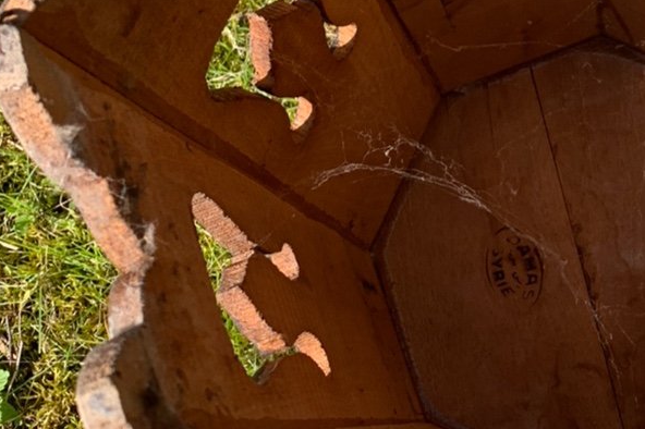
Planning a pinch grasp on the oval maker's mark: how wide is it? Answer in centimeters.
2.1
Need depth of the oval maker's mark from the camera. Answer in centimeters.
59.5
